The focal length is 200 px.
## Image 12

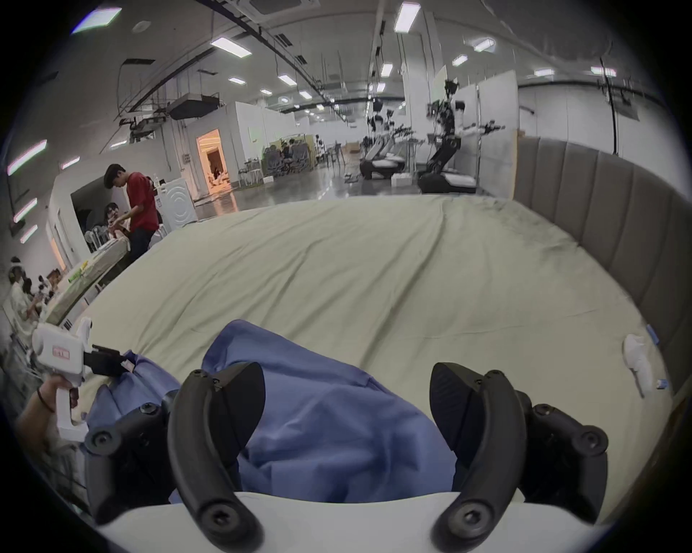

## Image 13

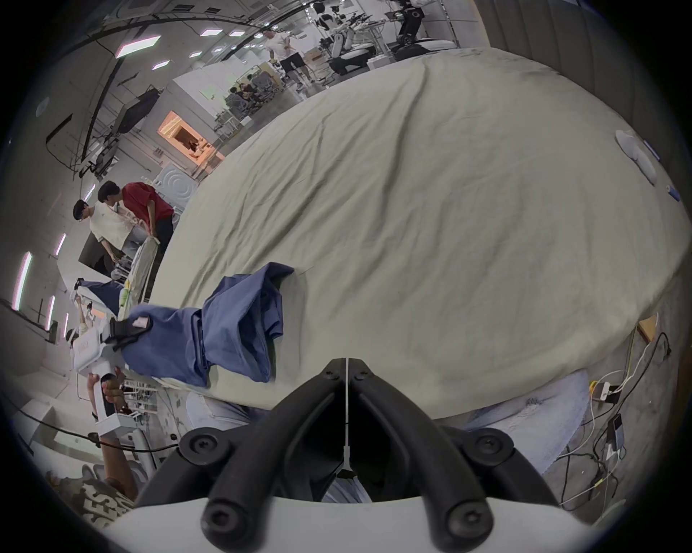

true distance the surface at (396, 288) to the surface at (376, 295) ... 0.02 metres
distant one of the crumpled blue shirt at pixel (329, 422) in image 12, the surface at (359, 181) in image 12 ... The surface at (359, 181) in image 12
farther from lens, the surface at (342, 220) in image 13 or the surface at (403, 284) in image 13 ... The surface at (342, 220) in image 13
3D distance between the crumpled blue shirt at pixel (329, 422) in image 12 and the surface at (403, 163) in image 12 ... 4.34 metres
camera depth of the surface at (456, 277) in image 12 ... 0.34 metres
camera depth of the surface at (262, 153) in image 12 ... 5.63 metres
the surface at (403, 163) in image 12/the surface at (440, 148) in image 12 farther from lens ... The surface at (403, 163) in image 12
